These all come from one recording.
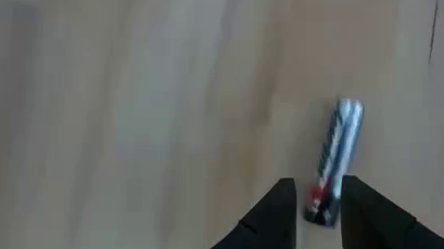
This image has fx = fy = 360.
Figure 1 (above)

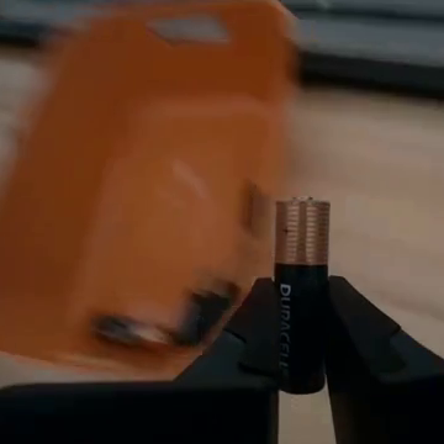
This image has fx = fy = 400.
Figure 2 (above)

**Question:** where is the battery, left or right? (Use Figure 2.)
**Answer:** right

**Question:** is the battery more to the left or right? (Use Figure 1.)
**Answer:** right

